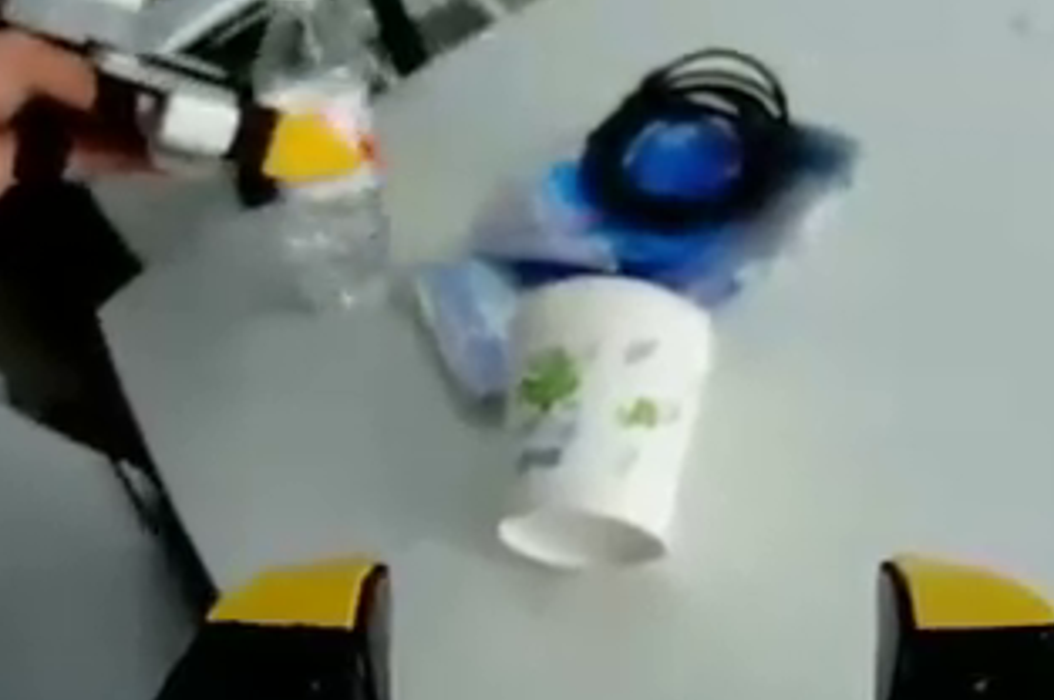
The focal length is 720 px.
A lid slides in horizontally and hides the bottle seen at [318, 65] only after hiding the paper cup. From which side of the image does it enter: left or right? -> right
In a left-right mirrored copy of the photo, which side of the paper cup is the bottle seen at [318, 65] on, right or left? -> right
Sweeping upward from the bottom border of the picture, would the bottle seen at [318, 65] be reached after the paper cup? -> yes
